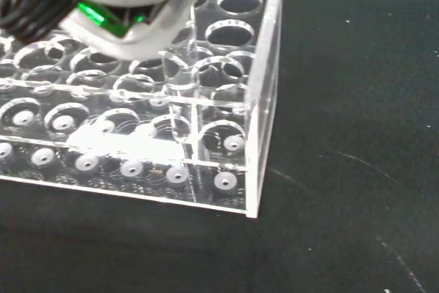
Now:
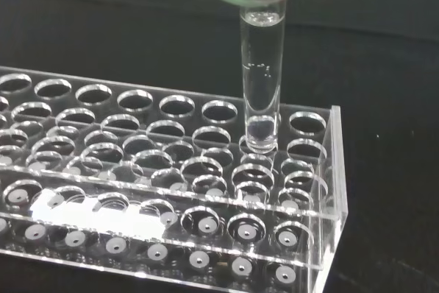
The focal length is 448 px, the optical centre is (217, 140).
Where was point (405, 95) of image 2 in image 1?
out of view
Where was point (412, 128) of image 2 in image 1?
[403, 15]
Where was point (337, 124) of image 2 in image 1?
[275, 0]
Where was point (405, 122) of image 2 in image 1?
[395, 9]
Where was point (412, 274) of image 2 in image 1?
[373, 175]
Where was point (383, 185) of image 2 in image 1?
[356, 81]
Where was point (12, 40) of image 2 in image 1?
out of view
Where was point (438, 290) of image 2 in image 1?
[402, 191]
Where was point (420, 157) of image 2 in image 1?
[407, 46]
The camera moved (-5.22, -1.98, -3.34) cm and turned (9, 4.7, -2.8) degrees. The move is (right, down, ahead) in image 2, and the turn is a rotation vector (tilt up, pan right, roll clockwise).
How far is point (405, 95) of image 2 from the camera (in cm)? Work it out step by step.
Same point in image 1: out of view, so can't triangulate
Depth by eye: about 39.9 cm
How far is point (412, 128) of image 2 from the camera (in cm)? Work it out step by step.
Same point in image 1: (403, 15)
Lens distortion: small
Without the rotation = (403, 15) rotated by (-9, -4.7, 2.8) degrees = (360, 99)
Parallax in x = 360 - 412 = -52 px
Pixels from centre = 360 - 217 = 143 px
Depth = (focal length * move right - pixels from centre * move ahead) / parallax = (448 * (-5.22) - 143 * (-3.34)) / (-52) = (-2338.56 - (-477.62)) / (-52) = -1860.94 / (-52) = 35.8 cm
